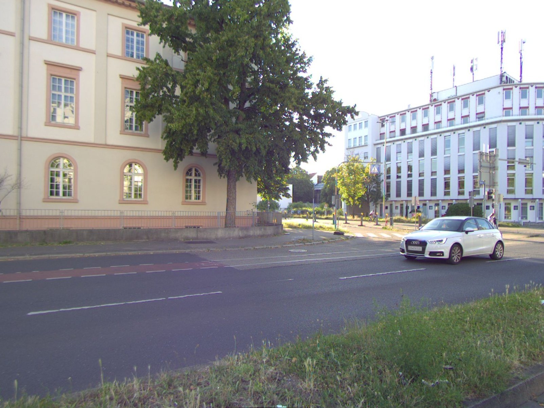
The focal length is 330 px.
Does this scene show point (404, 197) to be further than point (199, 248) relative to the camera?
Yes

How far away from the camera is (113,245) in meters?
13.1

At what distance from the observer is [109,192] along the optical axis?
1852 centimetres

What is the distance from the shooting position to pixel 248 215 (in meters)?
22.6

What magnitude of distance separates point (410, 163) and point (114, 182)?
59364 millimetres

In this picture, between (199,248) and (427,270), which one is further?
(199,248)

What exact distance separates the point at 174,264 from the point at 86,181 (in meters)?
11.6

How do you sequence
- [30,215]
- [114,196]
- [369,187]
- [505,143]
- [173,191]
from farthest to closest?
[369,187] → [505,143] → [173,191] → [114,196] → [30,215]

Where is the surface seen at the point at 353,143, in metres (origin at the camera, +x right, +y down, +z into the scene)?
(18.20, -12.84, 75.03)

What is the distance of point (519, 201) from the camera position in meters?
54.3

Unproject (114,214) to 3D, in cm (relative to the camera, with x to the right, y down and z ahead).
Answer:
(-880, 56, 1857)

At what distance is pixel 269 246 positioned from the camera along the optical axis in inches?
587

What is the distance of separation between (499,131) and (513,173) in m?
6.71

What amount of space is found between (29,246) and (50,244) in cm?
70

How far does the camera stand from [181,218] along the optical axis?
20.5 meters

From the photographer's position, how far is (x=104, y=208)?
60.3 ft

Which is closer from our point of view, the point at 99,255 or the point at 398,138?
the point at 99,255

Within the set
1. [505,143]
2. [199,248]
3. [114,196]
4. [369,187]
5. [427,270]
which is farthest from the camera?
[369,187]

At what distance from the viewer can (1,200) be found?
53.0ft

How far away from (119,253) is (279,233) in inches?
420

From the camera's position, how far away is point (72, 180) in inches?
694

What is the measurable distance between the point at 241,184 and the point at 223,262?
1321cm

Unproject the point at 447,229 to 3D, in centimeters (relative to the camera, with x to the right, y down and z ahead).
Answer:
(554, 78, 1061)
